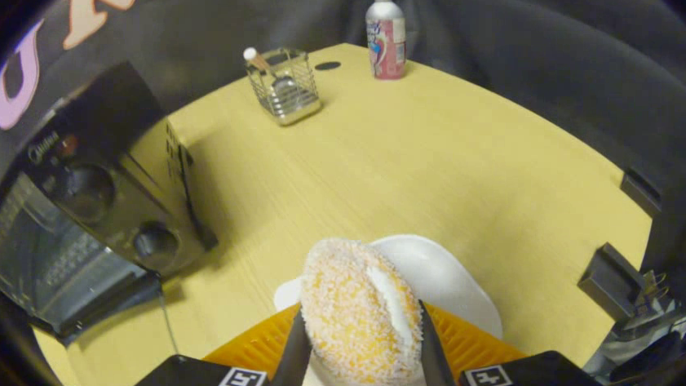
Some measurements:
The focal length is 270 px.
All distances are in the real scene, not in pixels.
A straight line from point <298, 274> to point <250, 259> would be 51 mm long.
Point <298, 274> appears at a camera distance of 212 mm.
From where the picture was taken, point <471, 156> is about 277 mm away.
distance from point <245, 151> to point <436, 238> is roughly 271 mm
The distance between the camera and point <471, 90> comes out to 378 mm.
